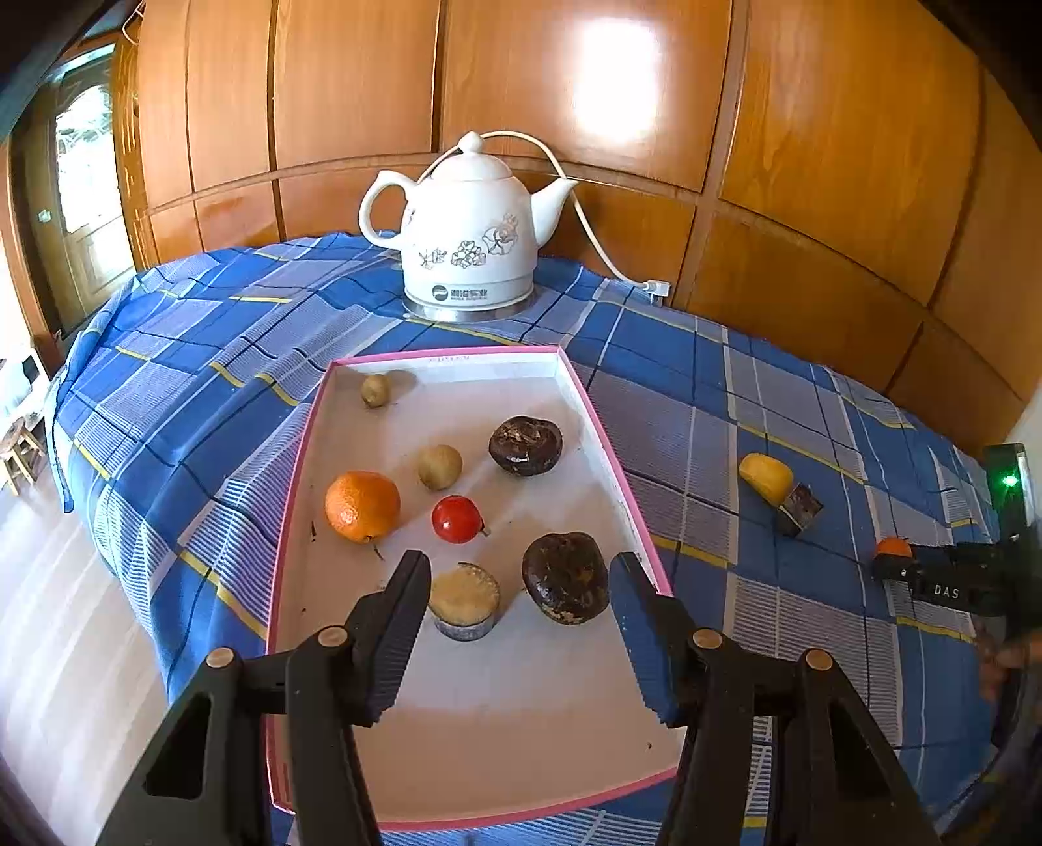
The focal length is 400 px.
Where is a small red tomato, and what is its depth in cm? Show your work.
Location: (457, 521)
Edges: (444, 497), (467, 541)
Span in the image = sqrt((467 - 444)^2 + (541 - 497)^2) = 50 px
Real span: about 2.6 cm
Distance = focal length * real span / span in the image = 400 * 2.6 / 50 = 20.8 cm
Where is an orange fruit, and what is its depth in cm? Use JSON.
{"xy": [363, 504], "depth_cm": 19.0}
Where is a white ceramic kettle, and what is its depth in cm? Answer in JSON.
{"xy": [472, 233], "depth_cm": 33.5}
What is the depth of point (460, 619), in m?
0.164
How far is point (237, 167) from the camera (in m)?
0.528
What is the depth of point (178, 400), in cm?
27.2
